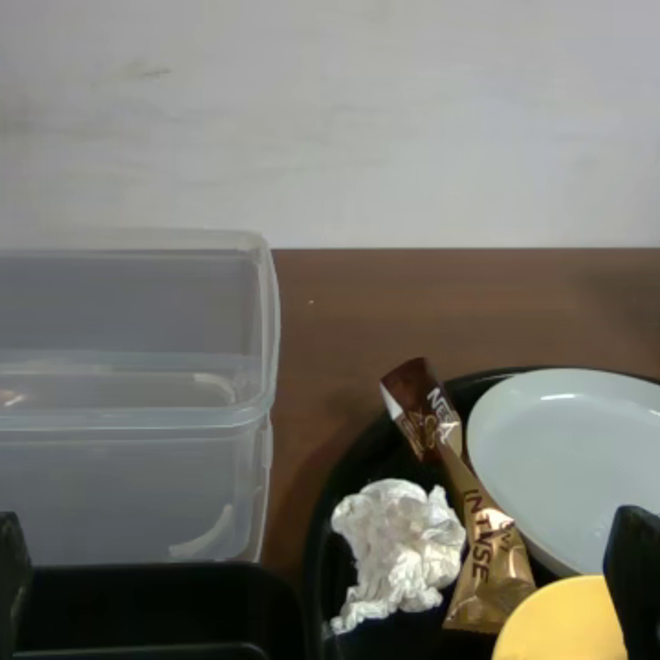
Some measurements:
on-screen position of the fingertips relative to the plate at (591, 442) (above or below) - below
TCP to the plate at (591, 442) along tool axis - 23.8 centimetres
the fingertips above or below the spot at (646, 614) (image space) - above
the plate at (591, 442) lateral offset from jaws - right 17.1 centimetres
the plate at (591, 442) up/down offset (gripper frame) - down 15.8 centimetres
